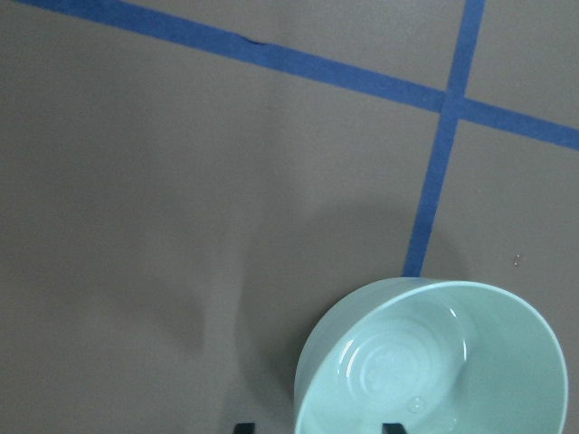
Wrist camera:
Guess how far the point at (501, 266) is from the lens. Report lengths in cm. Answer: 22.2 cm
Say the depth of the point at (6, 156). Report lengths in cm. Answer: 16.6 cm
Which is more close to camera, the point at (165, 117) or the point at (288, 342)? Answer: the point at (165, 117)
